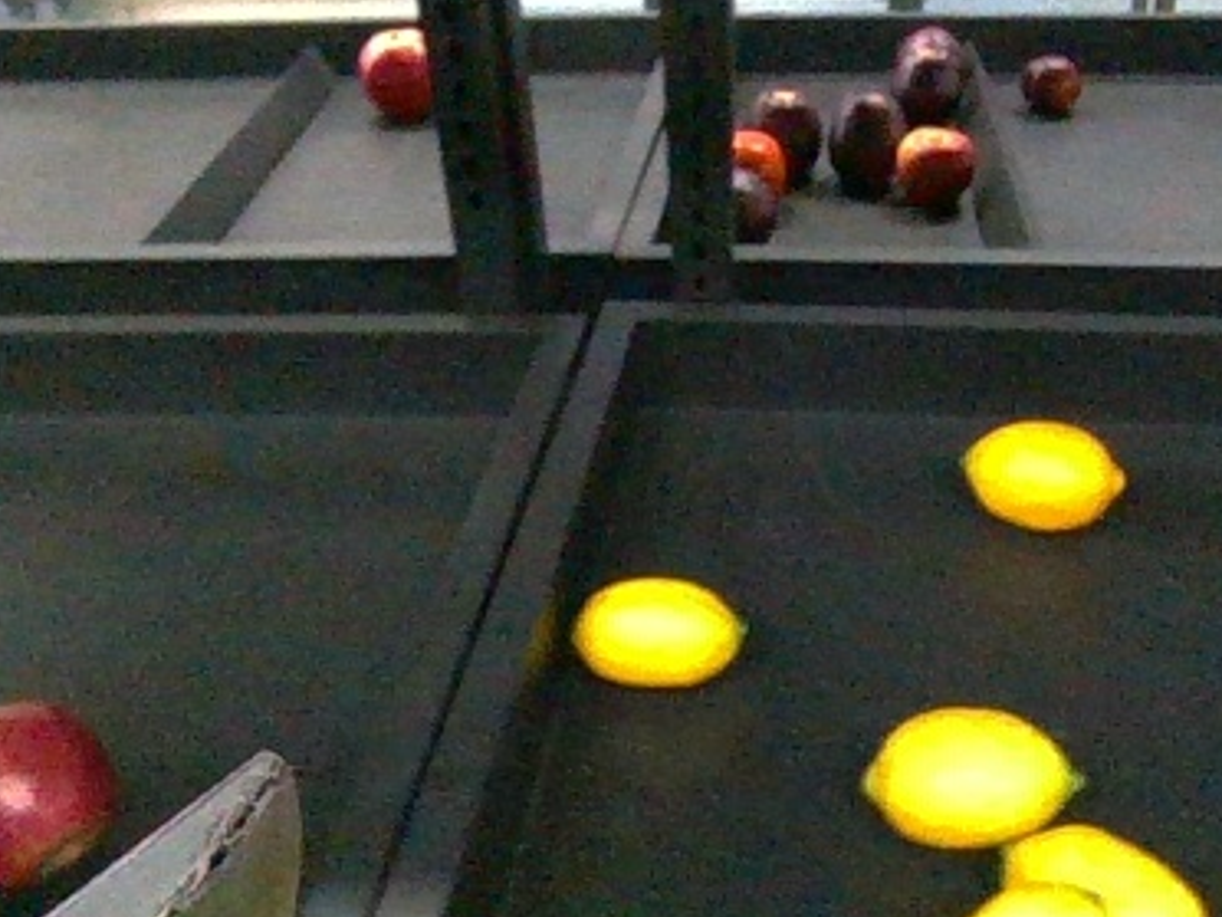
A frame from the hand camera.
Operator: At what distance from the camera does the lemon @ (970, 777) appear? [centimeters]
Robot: about 58.7 centimeters
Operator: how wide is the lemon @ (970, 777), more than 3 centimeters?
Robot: yep
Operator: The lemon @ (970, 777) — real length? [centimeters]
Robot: about 9.8 centimeters
